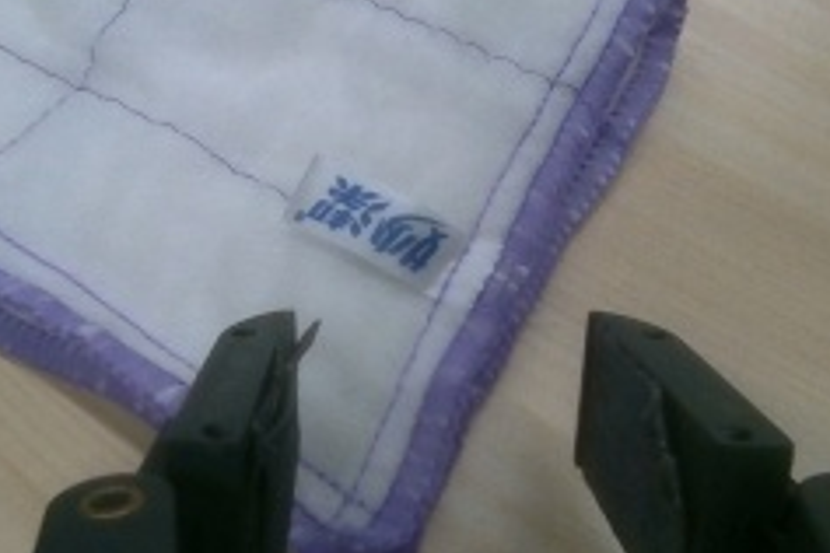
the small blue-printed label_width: 1.3cm.
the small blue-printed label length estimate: 3.0cm.
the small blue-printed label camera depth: 13.5cm.
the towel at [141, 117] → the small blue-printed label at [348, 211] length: 4.9cm.
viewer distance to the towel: 15.0cm.
